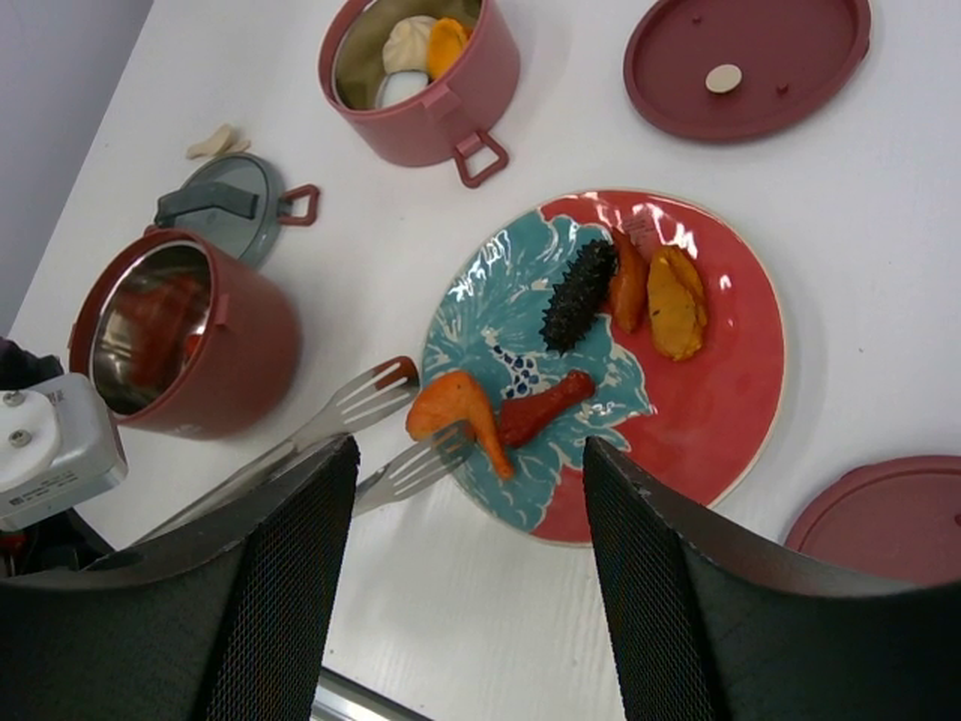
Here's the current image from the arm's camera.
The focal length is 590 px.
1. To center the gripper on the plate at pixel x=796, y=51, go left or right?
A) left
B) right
B)
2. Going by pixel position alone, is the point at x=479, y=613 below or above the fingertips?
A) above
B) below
B)
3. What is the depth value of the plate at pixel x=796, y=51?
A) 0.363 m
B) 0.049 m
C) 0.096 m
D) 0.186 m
A)
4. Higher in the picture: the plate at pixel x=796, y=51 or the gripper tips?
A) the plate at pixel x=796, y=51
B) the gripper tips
A)
